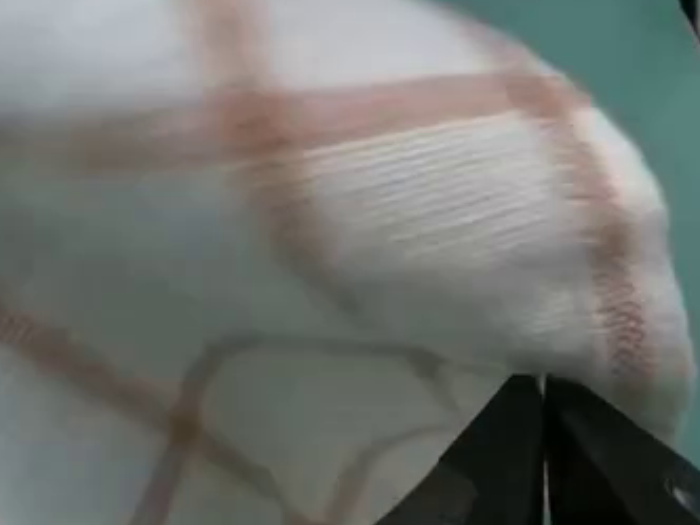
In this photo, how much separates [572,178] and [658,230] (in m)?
0.016

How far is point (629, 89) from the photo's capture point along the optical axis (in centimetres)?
43.4

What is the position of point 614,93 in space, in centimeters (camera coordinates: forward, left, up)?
(43.0, -17.3, 11.2)

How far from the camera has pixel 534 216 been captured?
0.323 feet

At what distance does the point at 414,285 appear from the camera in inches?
4.22

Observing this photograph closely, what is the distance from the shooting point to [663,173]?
364 mm

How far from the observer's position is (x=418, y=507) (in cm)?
6.4

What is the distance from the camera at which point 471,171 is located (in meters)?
0.103

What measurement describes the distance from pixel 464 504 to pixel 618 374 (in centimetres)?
4.5

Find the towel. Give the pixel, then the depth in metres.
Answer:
(582,361), 0.098 metres

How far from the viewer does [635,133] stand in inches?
15.48

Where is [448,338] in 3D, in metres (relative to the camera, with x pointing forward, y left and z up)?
(0.111, -0.016, -0.012)

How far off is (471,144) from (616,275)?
3.0 cm

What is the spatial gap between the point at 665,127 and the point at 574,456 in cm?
37.9

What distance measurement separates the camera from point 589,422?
0.081 meters
